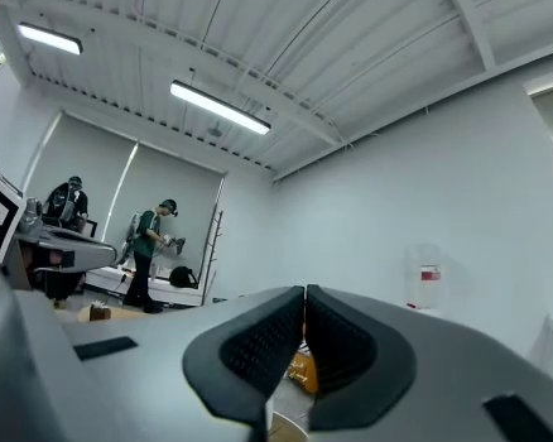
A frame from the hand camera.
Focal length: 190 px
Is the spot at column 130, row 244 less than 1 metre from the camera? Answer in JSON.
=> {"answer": false}
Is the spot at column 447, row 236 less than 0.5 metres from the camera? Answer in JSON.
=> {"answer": false}
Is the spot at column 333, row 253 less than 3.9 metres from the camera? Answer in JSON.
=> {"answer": true}
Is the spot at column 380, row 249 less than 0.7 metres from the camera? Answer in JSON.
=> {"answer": false}
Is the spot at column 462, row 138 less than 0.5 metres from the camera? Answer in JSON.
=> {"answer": false}
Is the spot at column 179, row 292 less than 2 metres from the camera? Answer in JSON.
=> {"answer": false}
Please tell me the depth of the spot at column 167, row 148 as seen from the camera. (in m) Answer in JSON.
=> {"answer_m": 3.20}
